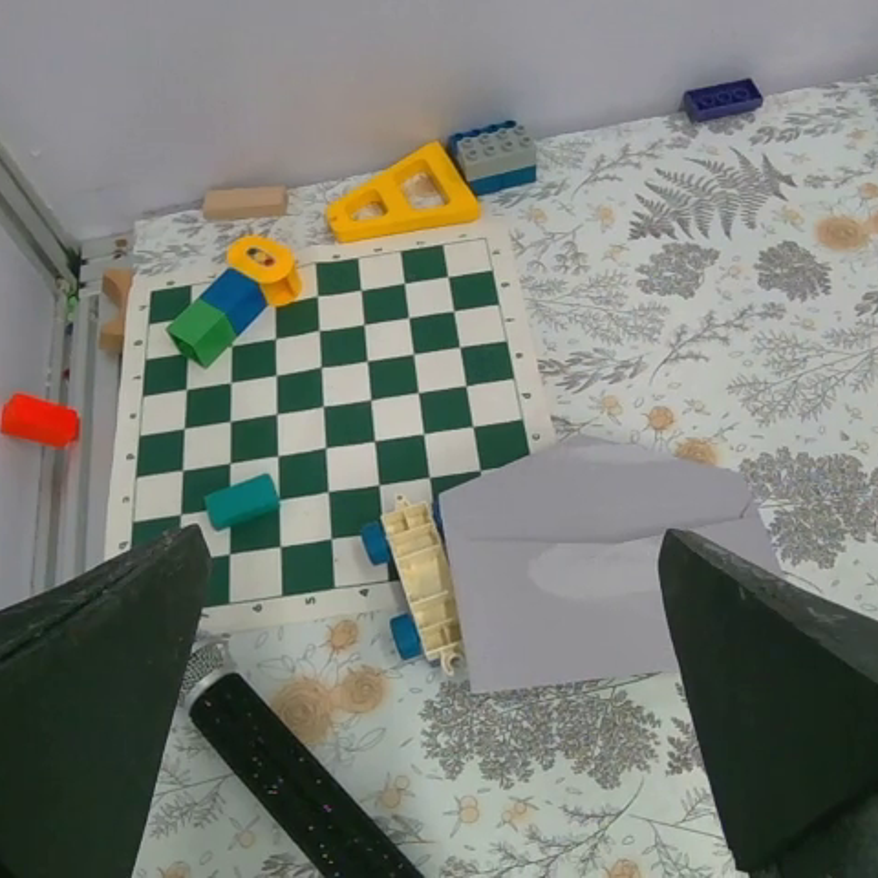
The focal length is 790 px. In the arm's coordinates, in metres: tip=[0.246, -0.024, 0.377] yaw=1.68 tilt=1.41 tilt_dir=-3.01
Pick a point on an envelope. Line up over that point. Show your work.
Envelope: pixel (560, 520)
Spot straight below the gripper: (494, 792)
Error right in the image ≈ 0.048 m
Error up in the image ≈ 0.157 m
Image right, in the arm's axes = (cos(yaw), sin(yaw)) = (cos(1.68), sin(1.68)) = (-0.109, 0.994)
Image up, in the arm's axes = (-sin(yaw), cos(yaw)) = (-0.994, -0.109)
Move = error right * image right + error up * image up = 0.048 * (-0.109, 0.994) + 0.157 * (-0.994, -0.109) = (-0.161, 0.031) m
Target = tip + move = (0.246, -0.024) + (-0.161, 0.031) = (0.085, 0.007) m
Length of the move = sqrt((-0.161)^2 + 0.031^2) = 0.164 m
Lined up to begin with (within 0.02 m)? 0.164 >= 0.02, so no
